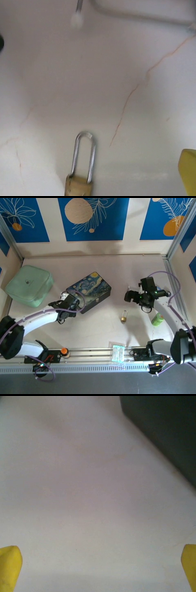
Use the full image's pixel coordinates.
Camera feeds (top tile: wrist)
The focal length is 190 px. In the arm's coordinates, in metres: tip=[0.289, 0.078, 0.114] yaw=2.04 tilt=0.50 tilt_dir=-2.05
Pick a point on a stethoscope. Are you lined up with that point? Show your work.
Stethoscope: pixel (125, 14)
Where the gripper would land: (118, 117)
Error right in the picture ≈ 0.006 m
Error up in the picture ≈ 0.102 m
Picture right, in the arm's axes = (cos(yaw), sin(yaw)) = (cos(2.04), sin(2.04)) = (-0.452, 0.892)
Picture up, in the arm's axes = (-sin(yaw), cos(yaw)) = (-0.892, -0.452)
Move = error right × picture right + error up × picture up = 0.006 × (-0.452, 0.892) + 0.102 × (-0.892, -0.452) = (-0.094, -0.041) m
New position = tip + move = (0.289, 0.078) + (-0.094, -0.041) = (0.195, 0.037) m
Distance to move = √((-0.094)² + (-0.041)²) = 0.103 m
Lined up (within 0.02 m)? 0.103 ≥ 0.02, so no
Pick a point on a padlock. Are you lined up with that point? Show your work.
Padlock: pixel (78, 189)
Where the gripper would land: (118, 117)
Error right in the picture ≈ -0.040 m
Error up in the picture ≈ -0.082 m
Picture right, in the arm's axes = (cos(yaw), sin(yaw)) = (cos(2.04), sin(2.04)) = (-0.452, 0.892)
Picture up, in the arm's axes = (-sin(yaw), cos(yaw)) = (-0.892, -0.452)
Move = error right × picture right + error up × picture up = -0.040 × (-0.452, 0.892) + (-0.082) × (-0.892, -0.452) = (0.091, 0.001) m
New position = tip + move = (0.289, 0.078) + (0.091, 0.001) = (0.380, 0.079) m
Distance to move = √(0.091² + 0.001²) = 0.091 m
Lined up (within 0.02 m)? 0.091 ≥ 0.02, so no
